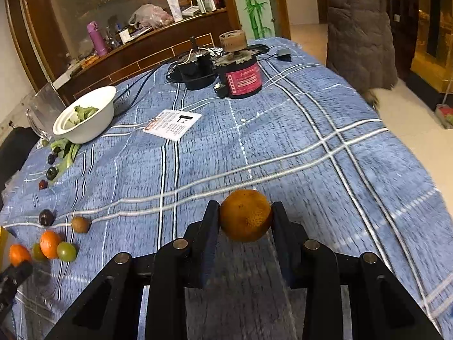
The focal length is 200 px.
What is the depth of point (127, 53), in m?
0.79
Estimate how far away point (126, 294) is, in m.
0.04
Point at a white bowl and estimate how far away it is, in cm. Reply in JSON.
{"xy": [88, 129], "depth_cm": 25.7}
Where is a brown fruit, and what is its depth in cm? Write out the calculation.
Position in the image: (245, 212)
Opposite edges: (245, 189), (245, 242)
Size in pixels = 242 - 189 = 53 px
Real size ≈ 3.0 cm
Distance = focal length * real size / size in pixels = 200 * 3.0 / 53 = 11.3 cm
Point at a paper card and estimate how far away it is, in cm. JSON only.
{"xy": [170, 125], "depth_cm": 25.5}
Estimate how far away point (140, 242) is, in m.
0.14
